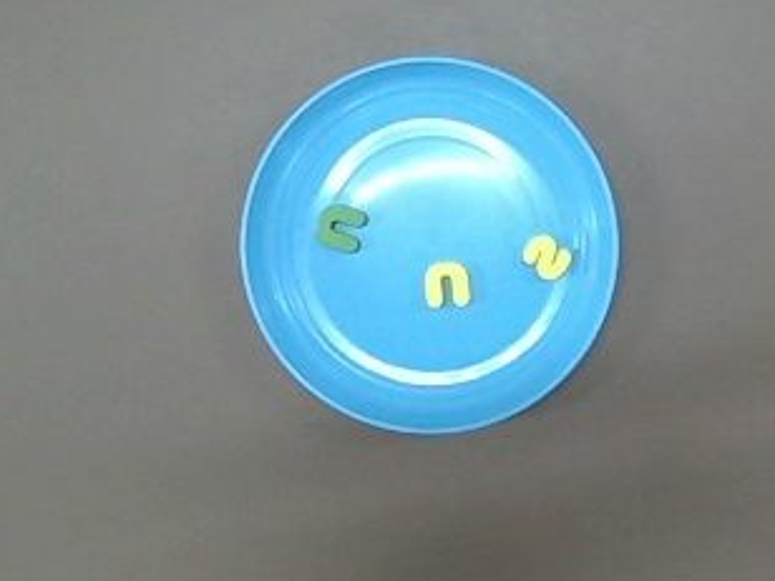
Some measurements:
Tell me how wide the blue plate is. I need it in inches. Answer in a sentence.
My estimate is 7.8 inches.
